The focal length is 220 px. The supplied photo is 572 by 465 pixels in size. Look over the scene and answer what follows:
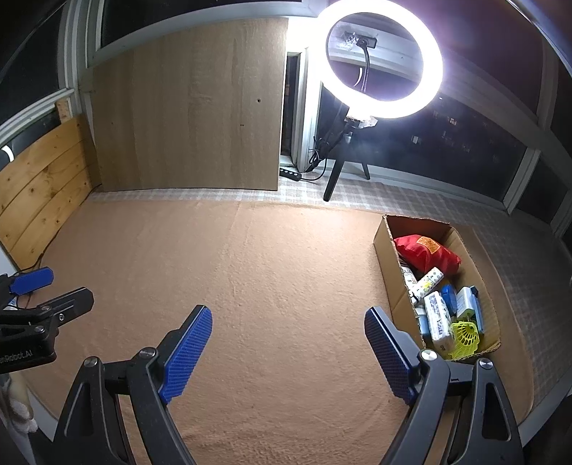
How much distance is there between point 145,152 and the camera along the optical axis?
0.46 m

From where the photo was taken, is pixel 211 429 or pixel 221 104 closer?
pixel 211 429

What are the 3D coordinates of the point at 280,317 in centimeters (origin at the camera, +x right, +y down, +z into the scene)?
(-0.7, 11.3, 28.2)

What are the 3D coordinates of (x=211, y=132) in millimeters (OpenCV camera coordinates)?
(-165, -224, 441)

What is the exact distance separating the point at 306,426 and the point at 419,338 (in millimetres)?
163

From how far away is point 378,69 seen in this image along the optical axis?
32.0 cm

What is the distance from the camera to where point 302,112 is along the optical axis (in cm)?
47.7

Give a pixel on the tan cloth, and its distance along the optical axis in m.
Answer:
[279, 279], 0.328 m

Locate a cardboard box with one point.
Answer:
[388,250]

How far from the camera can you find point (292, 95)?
1.566 ft

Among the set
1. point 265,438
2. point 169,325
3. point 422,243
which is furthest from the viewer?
point 422,243

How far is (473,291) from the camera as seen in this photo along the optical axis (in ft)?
0.82

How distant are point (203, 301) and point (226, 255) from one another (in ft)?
0.30

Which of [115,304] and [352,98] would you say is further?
[352,98]

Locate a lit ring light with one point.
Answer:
(385, 58)

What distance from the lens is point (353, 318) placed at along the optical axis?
0.926 feet

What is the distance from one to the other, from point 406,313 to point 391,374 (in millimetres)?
209

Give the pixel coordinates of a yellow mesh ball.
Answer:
(465, 335)

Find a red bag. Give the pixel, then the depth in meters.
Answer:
(426,252), 0.290 meters

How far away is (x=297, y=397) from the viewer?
20.3 cm

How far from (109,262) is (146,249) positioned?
0.09 meters

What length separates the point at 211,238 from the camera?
0.39 meters
